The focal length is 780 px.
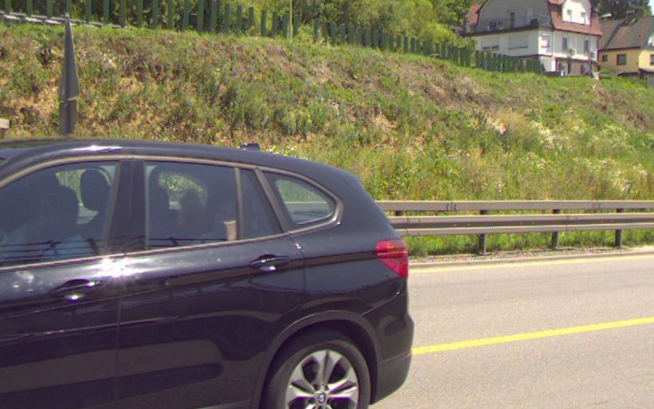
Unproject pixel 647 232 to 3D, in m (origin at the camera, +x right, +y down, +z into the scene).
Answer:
(6.66, 0.54, 17.69)

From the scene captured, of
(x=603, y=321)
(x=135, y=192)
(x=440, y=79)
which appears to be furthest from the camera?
(x=440, y=79)

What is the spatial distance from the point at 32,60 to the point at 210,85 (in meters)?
4.78

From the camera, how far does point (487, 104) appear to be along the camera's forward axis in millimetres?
30469

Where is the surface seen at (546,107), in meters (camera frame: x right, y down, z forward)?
(9.04, -3.96, 34.36)

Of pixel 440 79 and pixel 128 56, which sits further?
pixel 440 79

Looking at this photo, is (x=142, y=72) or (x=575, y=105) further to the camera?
(x=575, y=105)

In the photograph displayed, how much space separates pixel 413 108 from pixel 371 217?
20.8 meters

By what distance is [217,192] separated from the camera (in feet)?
13.5

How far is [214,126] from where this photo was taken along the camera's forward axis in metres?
19.3

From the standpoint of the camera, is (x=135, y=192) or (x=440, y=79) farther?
(x=440, y=79)

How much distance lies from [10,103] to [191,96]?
4557mm

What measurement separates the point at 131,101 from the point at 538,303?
11.7 m

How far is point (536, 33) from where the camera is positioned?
81263 mm

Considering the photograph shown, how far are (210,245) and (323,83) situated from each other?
19.6m

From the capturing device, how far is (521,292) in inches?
378

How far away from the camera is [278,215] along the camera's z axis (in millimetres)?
3987

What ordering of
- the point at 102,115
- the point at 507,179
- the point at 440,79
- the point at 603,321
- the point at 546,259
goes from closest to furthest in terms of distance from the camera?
the point at 603,321
the point at 546,259
the point at 102,115
the point at 507,179
the point at 440,79

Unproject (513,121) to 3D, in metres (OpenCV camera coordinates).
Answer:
(6.34, -2.78, 28.21)

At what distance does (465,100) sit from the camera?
2934cm

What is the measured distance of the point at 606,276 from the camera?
11390 millimetres

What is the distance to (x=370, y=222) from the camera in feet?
14.8

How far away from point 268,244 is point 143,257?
2.14ft
